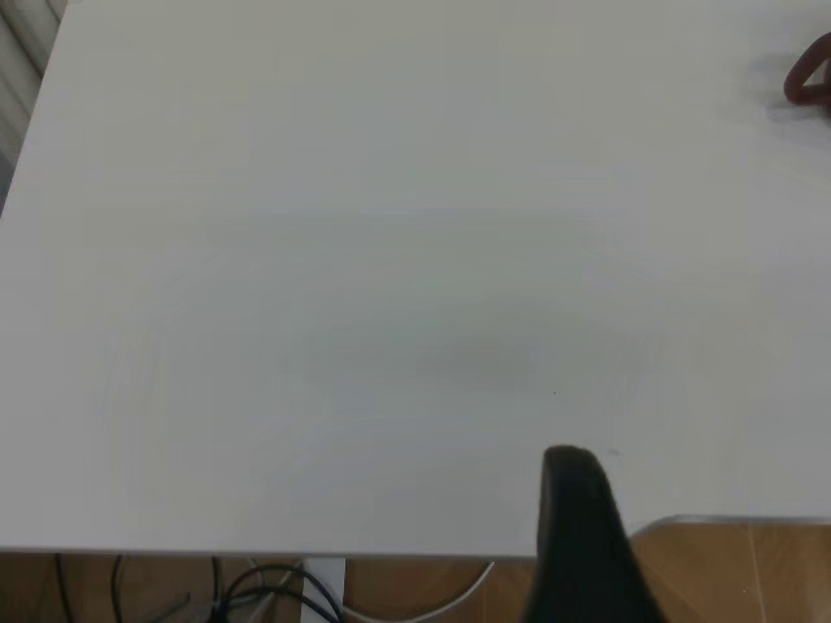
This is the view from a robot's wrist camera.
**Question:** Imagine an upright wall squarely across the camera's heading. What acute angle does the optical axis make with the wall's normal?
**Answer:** approx. 63 degrees

